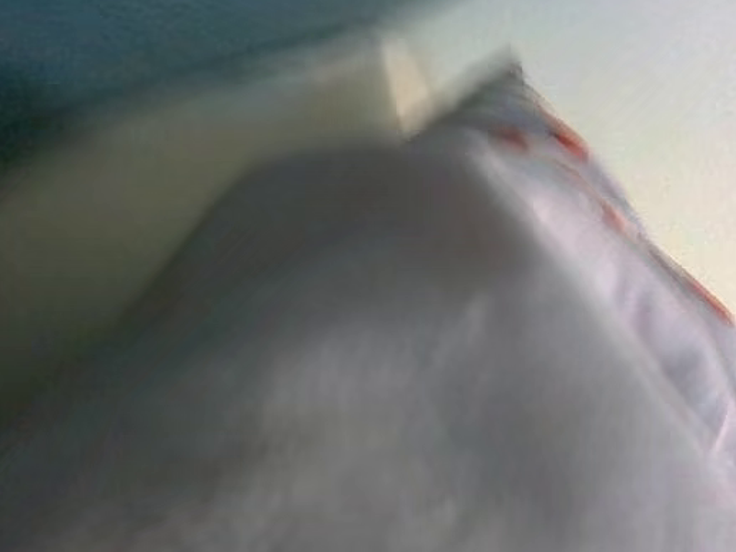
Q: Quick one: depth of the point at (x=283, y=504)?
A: 0.068 m from the camera.
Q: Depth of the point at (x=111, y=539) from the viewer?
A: About 0.067 m from the camera.
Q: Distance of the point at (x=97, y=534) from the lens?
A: Depth: 0.067 m.
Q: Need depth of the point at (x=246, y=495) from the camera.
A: Somewhere near 0.068 m.
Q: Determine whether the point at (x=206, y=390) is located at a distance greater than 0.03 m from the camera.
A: yes
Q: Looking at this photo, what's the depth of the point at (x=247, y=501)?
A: Somewhere near 0.068 m.
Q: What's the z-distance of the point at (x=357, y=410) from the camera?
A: 0.076 m or so.
